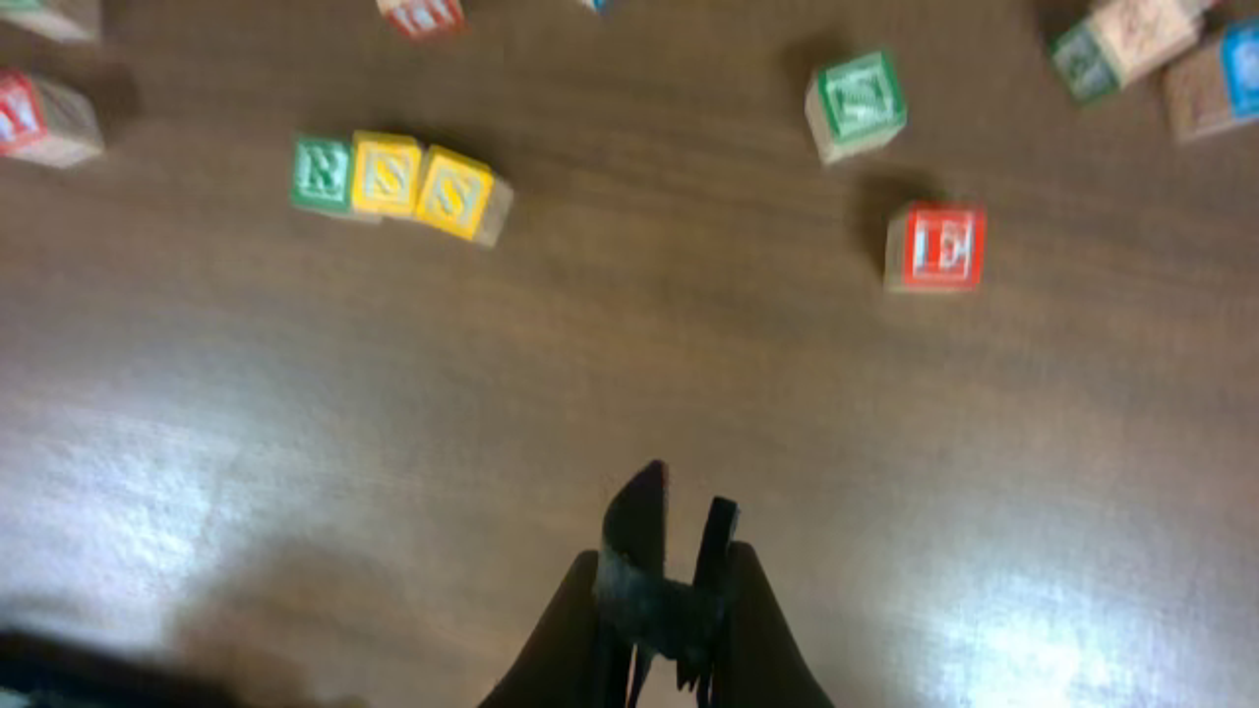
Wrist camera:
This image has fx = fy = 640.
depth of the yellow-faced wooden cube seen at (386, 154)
0.290 meters.

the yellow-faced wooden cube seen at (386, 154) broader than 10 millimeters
yep

